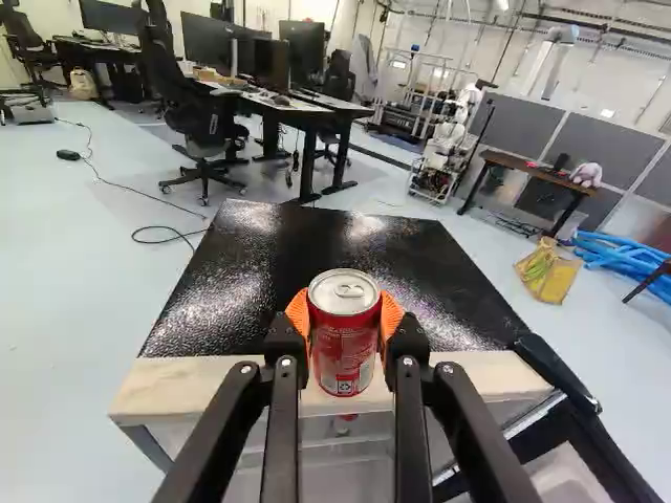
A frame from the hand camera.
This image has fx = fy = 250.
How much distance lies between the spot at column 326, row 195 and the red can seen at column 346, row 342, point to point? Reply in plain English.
The segment joining the spot at column 326, row 195 and the red can seen at column 346, row 342 has a length of 2.52 meters.

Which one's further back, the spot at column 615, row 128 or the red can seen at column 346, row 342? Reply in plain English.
Of the spot at column 615, row 128 and the red can seen at column 346, row 342, the more distant from the viewpoint is the spot at column 615, row 128.

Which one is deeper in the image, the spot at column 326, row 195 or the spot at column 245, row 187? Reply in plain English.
Seen from the camera, of the spot at column 245, row 187 and the spot at column 326, row 195 the further one is the spot at column 326, row 195.

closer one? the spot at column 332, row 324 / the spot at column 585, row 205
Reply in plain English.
Comparing how far the spot at column 332, row 324 and the spot at column 585, row 205 are from the camera, the nearer is the spot at column 332, row 324.

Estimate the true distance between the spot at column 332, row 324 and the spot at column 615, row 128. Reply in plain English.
The direct distance between the spot at column 332, row 324 and the spot at column 615, row 128 works out to 3.61 meters.

